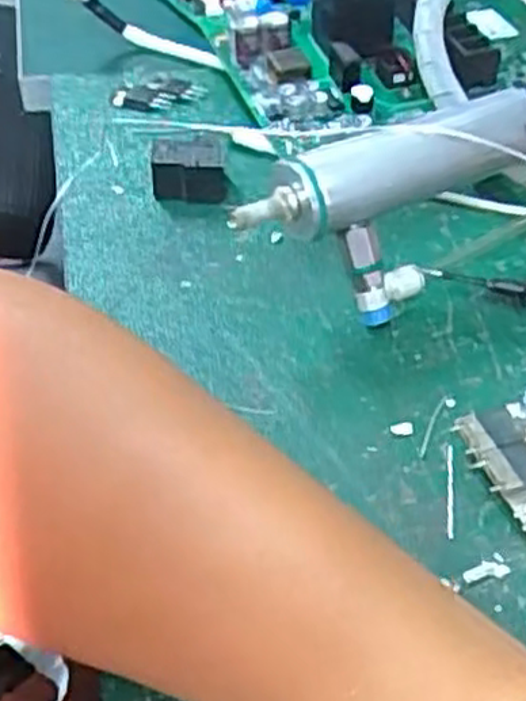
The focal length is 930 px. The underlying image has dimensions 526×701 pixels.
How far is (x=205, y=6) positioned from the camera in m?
0.55

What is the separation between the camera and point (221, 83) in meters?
0.52

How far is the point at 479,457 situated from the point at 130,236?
0.19 meters

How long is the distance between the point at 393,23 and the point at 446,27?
48mm

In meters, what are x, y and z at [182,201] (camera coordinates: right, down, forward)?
(-0.035, -0.068, 0.432)

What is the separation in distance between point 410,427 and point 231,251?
122 millimetres

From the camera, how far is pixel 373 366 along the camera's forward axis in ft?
1.17

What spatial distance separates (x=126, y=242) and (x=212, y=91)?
0.14 m

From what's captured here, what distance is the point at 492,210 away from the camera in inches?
17.06

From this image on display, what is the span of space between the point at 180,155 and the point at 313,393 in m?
0.14

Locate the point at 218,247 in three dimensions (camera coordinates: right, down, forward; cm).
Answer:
(-1.8, -4.4, 40.6)

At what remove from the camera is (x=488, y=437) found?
30.8 centimetres

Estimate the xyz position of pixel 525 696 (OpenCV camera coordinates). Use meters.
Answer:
(0.054, 0.071, 0.184)

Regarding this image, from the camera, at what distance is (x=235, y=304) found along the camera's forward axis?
382mm

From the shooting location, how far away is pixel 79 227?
0.42 meters

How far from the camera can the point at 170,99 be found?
0.49 metres

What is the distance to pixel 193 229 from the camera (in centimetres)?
41.7
